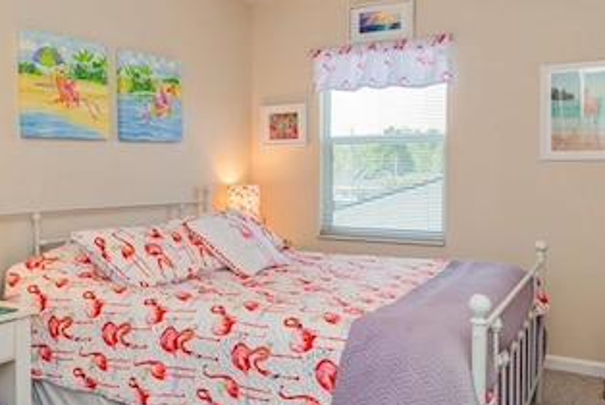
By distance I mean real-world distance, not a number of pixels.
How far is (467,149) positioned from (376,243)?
89 centimetres

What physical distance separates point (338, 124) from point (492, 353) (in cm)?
270

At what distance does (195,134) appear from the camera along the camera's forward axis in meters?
3.98

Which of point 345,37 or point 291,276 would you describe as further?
point 345,37

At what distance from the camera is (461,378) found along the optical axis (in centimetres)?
164

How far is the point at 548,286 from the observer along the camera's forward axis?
143 inches

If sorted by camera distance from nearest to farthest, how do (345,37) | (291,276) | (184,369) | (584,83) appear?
(184,369), (291,276), (584,83), (345,37)

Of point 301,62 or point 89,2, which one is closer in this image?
point 89,2

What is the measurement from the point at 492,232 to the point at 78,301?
2.52 metres

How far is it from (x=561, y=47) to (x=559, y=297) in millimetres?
1512

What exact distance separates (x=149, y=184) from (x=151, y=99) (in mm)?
513

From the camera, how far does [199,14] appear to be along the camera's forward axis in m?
3.98

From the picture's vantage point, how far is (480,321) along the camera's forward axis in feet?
5.35

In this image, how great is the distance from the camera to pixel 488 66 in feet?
12.3

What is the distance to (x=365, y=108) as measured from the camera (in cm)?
418

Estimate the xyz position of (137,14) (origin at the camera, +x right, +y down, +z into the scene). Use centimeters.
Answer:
(-97, -111, 349)

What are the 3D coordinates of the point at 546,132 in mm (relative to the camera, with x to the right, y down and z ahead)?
(1478, -428, 3584)

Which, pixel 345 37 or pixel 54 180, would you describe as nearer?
pixel 54 180

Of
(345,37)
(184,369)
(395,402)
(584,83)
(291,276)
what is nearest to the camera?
(395,402)

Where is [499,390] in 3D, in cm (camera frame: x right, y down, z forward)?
(66, 63, 199)

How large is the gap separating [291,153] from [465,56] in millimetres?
1402

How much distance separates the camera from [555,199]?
11.8 ft

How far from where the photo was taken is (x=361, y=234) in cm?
420
